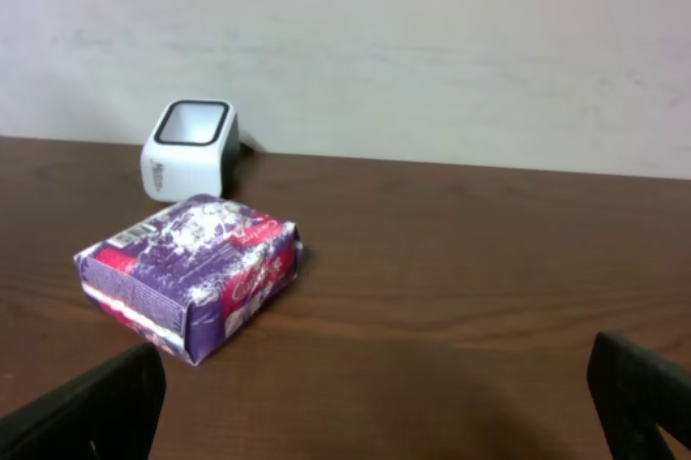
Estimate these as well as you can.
For alignment with the box seen at [191, 284], would you move the gripper left or right? Answer: left
Do we move right or left to line up with the scanner seen at [191, 147]? Answer: That's left.
What is the remaining forward travel for the fingers to reach the box seen at [191, 284]? Answer: Approximately 162 mm.
Looking down the gripper's axis, how far ahead of the tips is the scanner seen at [191, 147]? Answer: 376 mm or so.
